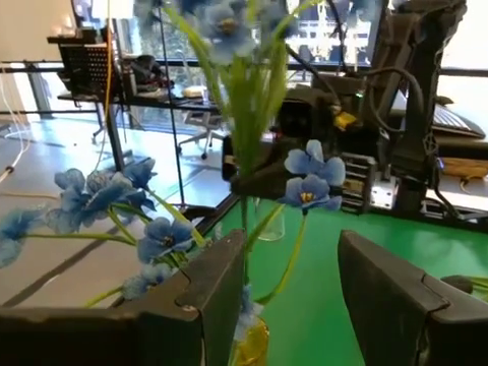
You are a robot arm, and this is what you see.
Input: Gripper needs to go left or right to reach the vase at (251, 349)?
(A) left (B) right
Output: A
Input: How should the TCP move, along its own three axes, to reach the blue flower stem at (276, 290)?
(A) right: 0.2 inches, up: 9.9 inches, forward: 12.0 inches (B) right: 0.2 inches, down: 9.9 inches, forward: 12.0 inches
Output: B
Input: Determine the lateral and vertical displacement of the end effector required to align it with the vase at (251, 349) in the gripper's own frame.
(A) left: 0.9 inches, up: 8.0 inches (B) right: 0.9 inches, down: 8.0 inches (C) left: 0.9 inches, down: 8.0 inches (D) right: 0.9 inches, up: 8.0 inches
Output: C
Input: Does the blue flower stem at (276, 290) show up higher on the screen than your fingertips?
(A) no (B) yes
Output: A
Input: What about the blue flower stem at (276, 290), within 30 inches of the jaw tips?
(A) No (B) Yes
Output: B
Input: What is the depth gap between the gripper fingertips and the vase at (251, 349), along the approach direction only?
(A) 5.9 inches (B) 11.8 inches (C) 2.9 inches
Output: A
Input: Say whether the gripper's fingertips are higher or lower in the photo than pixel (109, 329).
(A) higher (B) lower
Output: A
